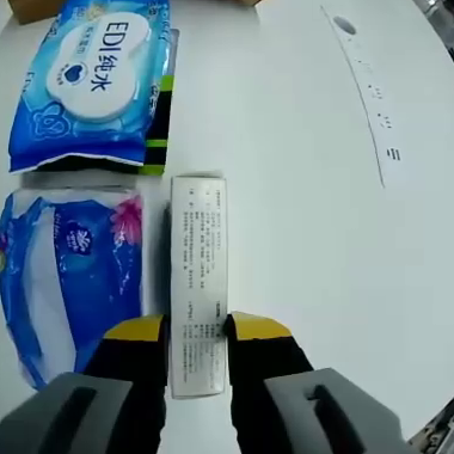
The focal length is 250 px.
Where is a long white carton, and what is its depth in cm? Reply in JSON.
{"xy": [200, 203], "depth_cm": 12.8}
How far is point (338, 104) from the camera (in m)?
0.221
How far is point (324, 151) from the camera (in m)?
0.206
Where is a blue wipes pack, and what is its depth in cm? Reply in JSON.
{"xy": [98, 66], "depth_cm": 15.4}
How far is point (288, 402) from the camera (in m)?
0.047
